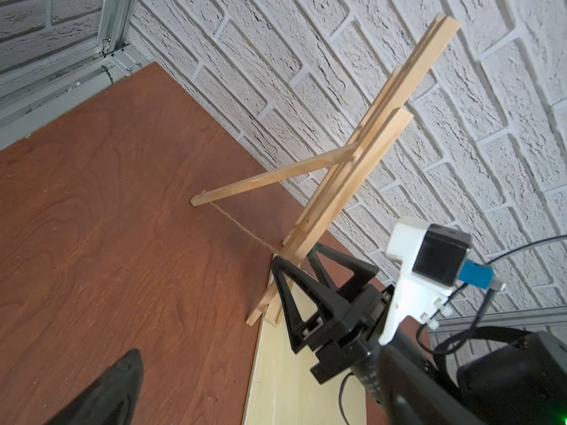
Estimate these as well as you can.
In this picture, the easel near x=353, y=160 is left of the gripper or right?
Right

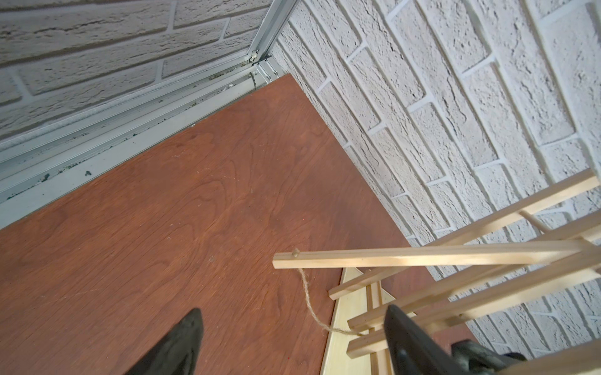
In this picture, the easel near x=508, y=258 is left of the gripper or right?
Right

